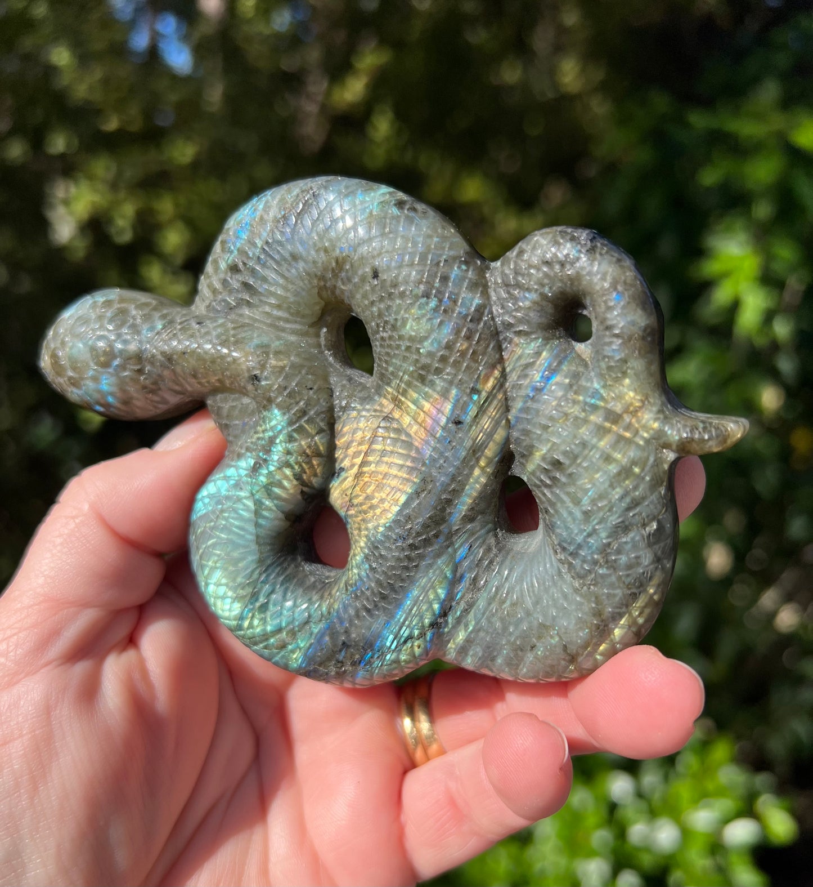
the snake coil_width: 103 mm
dist the snake coil at (x=408, y=433) to the gold ring at (x=420, y=721): 61 mm
